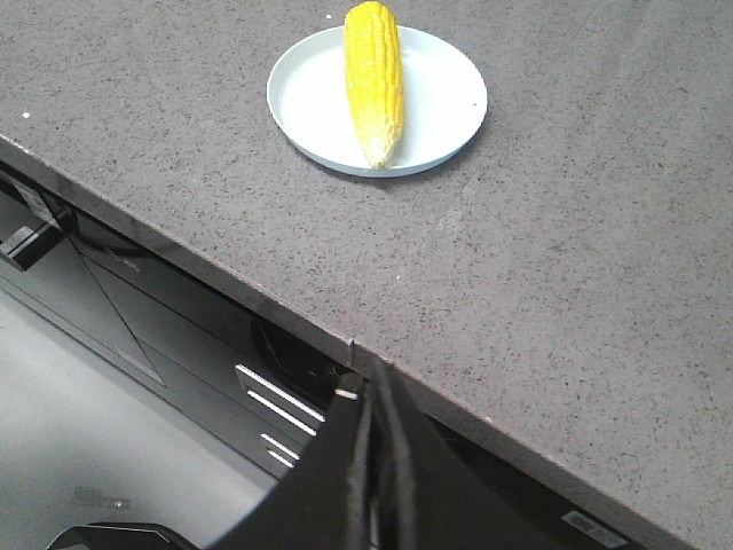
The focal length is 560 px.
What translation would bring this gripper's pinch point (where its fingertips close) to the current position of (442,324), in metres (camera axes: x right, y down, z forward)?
(0.050, 0.010, 0.260)

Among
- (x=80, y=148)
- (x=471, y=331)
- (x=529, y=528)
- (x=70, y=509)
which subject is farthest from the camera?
(x=70, y=509)

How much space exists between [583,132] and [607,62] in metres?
0.108

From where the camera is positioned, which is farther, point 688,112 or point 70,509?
point 70,509

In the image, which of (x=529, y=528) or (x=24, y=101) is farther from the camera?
(x=24, y=101)

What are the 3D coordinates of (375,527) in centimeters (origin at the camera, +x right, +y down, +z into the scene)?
(0.2, 4.8, 10.2)

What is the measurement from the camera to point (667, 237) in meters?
0.427

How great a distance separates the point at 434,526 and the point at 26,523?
123.1 cm

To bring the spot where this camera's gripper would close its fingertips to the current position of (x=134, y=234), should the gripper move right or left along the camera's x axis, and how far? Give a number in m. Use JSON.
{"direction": "left", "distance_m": 0.181}

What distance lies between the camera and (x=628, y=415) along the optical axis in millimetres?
347

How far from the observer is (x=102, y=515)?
1.045 m

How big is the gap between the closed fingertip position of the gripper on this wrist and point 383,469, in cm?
2.5

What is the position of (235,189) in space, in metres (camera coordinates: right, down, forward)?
(-0.099, -0.056, 0.436)

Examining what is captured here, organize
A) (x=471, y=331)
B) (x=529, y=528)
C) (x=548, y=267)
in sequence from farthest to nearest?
(x=548, y=267)
(x=471, y=331)
(x=529, y=528)

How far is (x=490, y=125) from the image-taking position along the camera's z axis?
0.490 meters

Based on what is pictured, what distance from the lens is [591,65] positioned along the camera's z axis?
543 millimetres

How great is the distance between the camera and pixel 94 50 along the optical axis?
0.523 m

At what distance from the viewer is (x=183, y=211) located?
422 mm

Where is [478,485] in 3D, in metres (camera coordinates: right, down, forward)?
(0.015, 0.029, 0.074)

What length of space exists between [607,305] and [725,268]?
0.100 meters

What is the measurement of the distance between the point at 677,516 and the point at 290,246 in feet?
0.945

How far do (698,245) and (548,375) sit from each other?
0.555ft

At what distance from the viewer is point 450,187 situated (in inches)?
17.58

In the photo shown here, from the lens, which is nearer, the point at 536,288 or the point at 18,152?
the point at 536,288

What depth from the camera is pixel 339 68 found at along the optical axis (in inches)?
20.43

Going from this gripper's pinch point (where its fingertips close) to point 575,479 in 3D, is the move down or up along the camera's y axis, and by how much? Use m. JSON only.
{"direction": "down", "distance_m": 0.094}

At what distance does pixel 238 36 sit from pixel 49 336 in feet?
3.186
